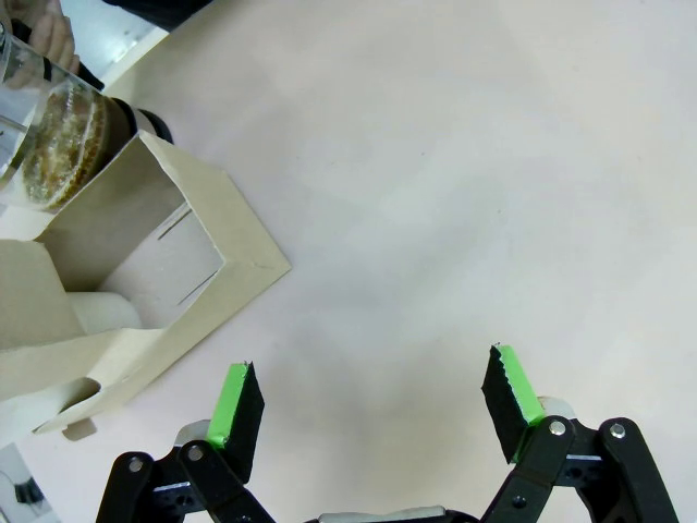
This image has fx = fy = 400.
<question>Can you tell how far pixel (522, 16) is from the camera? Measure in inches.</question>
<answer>9.1in</answer>
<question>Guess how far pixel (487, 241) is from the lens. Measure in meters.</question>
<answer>0.229m</answer>
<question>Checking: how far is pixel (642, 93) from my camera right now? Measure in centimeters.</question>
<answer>21.6cm</answer>
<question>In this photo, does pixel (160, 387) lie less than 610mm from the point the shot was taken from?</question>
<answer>yes</answer>
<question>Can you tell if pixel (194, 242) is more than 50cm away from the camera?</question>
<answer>no</answer>
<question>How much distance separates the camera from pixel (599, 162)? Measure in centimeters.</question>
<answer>22.0cm</answer>
